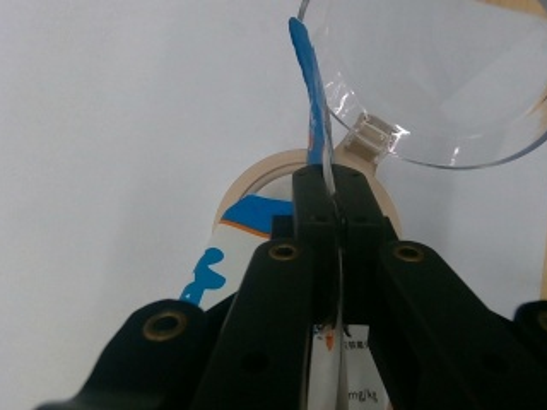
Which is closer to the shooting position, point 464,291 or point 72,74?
point 464,291

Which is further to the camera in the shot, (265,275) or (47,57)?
(47,57)

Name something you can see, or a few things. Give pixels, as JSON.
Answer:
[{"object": "packet", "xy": [233, 248]}, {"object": "clear bowl", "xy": [452, 77]}]

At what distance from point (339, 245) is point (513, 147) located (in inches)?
2.71

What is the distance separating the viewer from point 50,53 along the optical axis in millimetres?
264

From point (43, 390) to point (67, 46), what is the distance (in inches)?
8.80

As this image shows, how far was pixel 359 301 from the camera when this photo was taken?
0.085 metres

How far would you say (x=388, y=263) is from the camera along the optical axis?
2.87 inches

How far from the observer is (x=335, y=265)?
8.4cm

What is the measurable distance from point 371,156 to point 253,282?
0.324 feet

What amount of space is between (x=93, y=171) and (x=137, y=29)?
105mm

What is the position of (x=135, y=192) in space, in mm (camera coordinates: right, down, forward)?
(-90, -8, 251)

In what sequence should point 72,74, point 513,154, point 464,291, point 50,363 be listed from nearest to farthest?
1. point 464,291
2. point 513,154
3. point 50,363
4. point 72,74

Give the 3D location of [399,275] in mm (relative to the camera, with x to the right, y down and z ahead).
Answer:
(24, 13, 69)

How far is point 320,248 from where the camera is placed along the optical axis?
0.084 meters

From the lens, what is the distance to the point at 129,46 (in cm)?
26.5

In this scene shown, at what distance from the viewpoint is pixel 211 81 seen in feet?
0.858

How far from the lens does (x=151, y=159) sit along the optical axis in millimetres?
254
